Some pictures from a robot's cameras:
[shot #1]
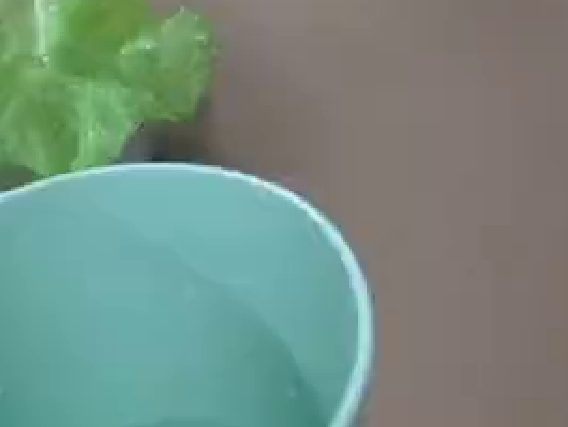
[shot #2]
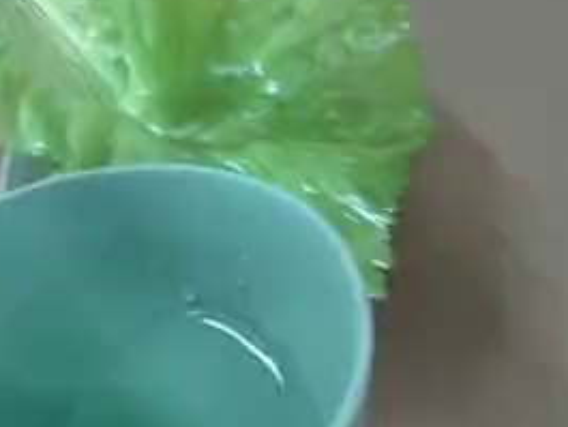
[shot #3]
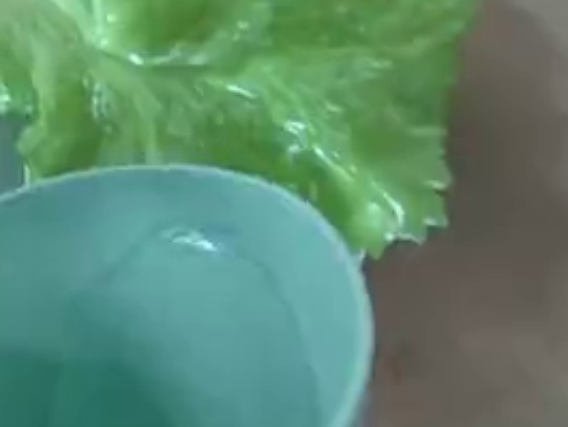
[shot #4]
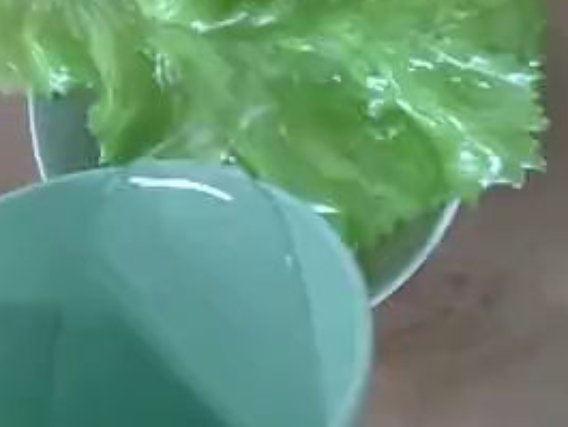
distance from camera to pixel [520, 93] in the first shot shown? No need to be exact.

~401 mm

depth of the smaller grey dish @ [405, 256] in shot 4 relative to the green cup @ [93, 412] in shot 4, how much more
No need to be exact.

~39 mm

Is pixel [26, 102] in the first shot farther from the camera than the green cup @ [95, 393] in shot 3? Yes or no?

yes

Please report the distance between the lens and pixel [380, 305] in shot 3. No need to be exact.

~233 mm

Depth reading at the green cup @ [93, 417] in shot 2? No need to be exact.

~153 mm

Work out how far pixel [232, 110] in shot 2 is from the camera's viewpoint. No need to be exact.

~232 mm

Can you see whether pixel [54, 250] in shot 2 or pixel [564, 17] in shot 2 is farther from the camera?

pixel [564, 17] in shot 2

